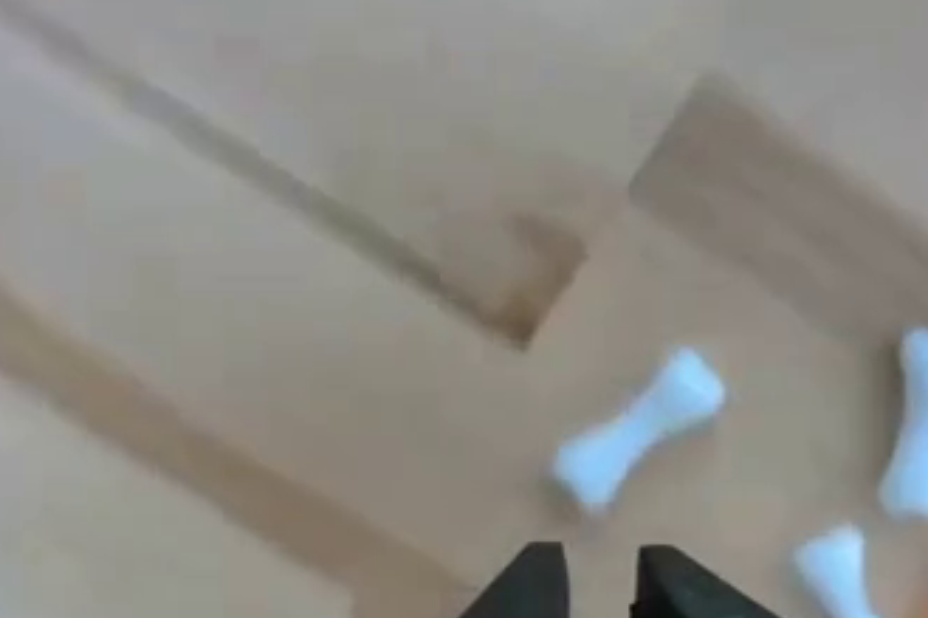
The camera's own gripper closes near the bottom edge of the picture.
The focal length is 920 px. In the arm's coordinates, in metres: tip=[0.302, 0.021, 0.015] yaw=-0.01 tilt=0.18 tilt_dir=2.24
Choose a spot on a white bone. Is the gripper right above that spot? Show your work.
White bone: pixel (681, 402)
Where the gripper would land: (621, 537)
Error right in the image ≈ 0.008 m
Error up in the image ≈ 0.019 m
Image right, in the arm's axes = (cos(yaw), sin(yaw)) = (cos(-0.01), sin(-0.01)) = (1.000, -0.010)
Image up, in the arm's axes = (-sin(yaw), cos(yaw)) = (0.010, 1.000)
Move = error right × image right + error up × image up = 0.008 × (1.000, -0.010) + 0.019 × (0.010, 1.000) = (0.008, 0.019) m
Target = tip + move = (0.302, 0.021) + (0.008, 0.019) = (0.310, 0.040) m
Length of the move = √(0.008² + 0.019²) = 0.021 m
Lined up (within 0.02 m)? 0.021 ≥ 0.02, so no
